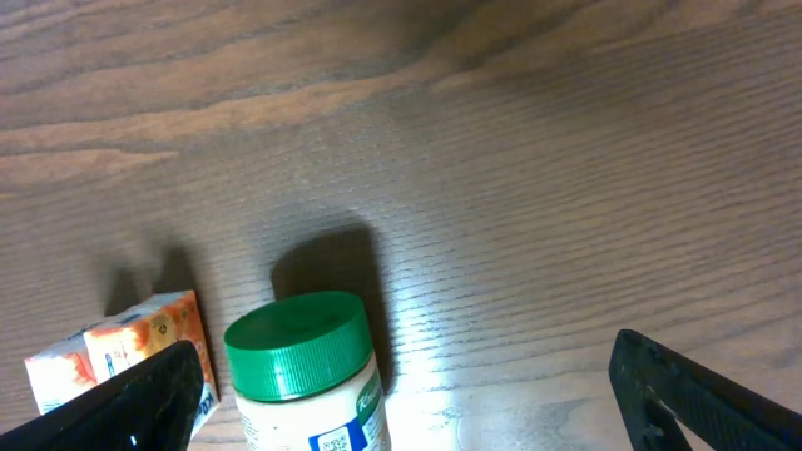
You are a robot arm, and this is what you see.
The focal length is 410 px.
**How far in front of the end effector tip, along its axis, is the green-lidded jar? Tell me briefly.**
Estimated 5.2 centimetres.

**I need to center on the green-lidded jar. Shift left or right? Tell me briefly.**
Left, no doubt.

